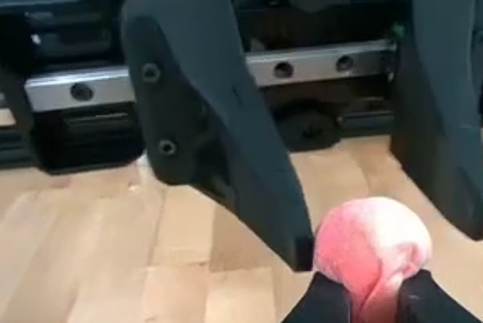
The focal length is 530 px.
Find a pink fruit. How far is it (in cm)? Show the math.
Pixel: (368, 252)
Edge pixels: (315, 246), (401, 284)
Apparent size = √((401 − 315)² + (284 − 246)²) = 94 px
Actual size ≈ 1.9 cm
Depth = focal length × actual size / apparent size = 530 × 1.9 / 94 = 10.7 cm
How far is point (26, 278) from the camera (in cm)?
39.4
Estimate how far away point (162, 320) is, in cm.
35.2
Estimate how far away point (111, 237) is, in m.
0.435
